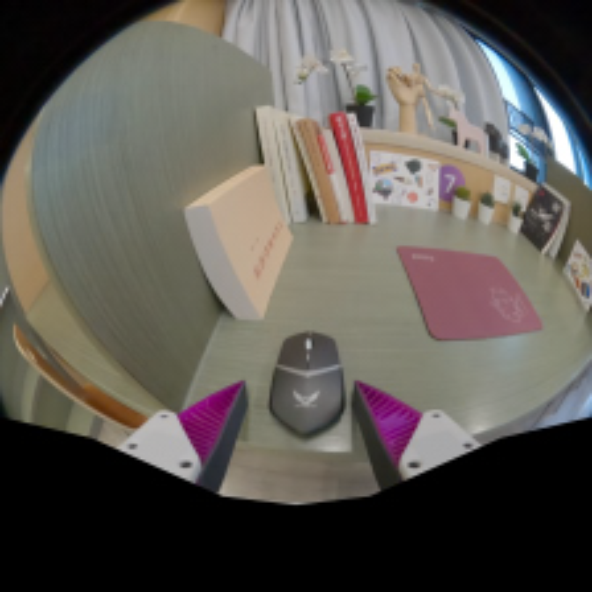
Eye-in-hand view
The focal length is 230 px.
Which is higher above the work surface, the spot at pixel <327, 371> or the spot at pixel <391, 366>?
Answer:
the spot at pixel <327, 371>
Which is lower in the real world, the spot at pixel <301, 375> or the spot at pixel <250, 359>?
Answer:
the spot at pixel <250, 359>
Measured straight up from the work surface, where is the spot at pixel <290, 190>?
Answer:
3.0 in
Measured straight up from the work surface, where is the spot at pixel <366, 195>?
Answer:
2.7 in
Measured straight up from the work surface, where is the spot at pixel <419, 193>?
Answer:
1.7 in
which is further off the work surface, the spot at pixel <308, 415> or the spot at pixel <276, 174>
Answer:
the spot at pixel <276, 174>
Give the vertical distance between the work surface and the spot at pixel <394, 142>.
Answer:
7.2 in
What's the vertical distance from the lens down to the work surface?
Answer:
7.9 in
